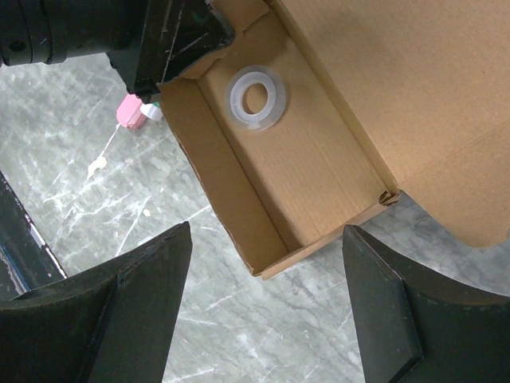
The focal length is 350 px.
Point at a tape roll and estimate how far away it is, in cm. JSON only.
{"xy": [256, 75], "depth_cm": 27.0}
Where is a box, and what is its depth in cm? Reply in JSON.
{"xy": [444, 111], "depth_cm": 17.0}
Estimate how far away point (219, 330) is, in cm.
29.3
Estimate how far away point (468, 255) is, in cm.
21.5
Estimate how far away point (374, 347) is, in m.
0.100
